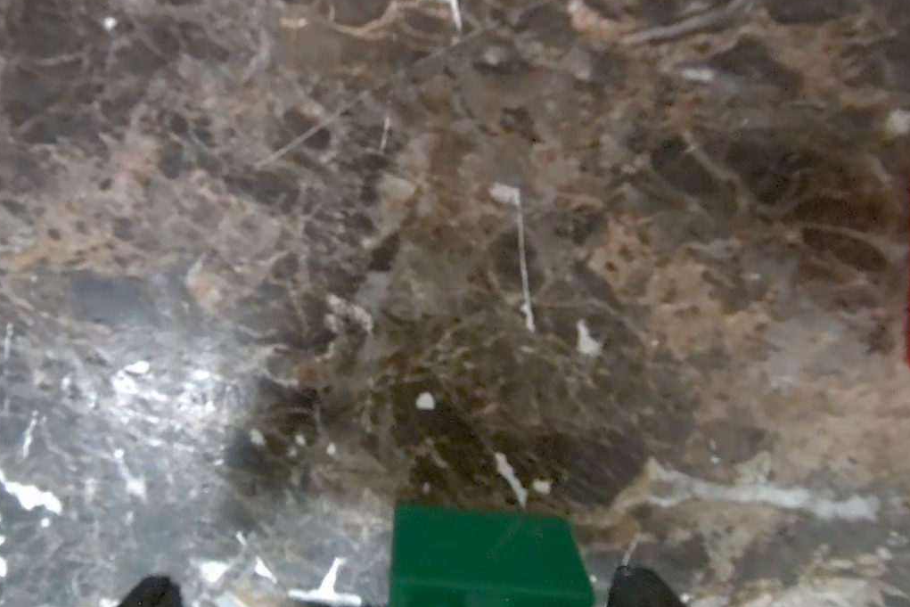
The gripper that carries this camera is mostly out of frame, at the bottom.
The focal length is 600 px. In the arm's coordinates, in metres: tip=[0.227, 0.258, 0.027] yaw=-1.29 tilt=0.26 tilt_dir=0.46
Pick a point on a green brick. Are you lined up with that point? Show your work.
Green brick: pixel (486, 580)
Where the gripper would land: (401, 605)
Error right in the picture ≈ 0.013 m
Error up in the picture ≈ 0.004 m
Picture right, in the arm's axes = (cos(yaw), sin(yaw)) = (cos(-1.29), sin(-1.29)) = (0.277, -0.961)
Picture up, in the arm's axes = (-sin(yaw), cos(yaw)) = (0.961, 0.277)
Move = error right × picture right + error up × picture up = 0.013 × (0.277, -0.961) + 0.004 × (0.961, 0.277) = (0.007, -0.011) m
New position = tip + move = (0.227, 0.258) + (0.007, -0.011) = (0.234, 0.247) m
Distance to move = √(0.007² + (-0.011)²) = 0.013 m
Lined up (within 0.02 m)? 0.013 < 0.02, so yes
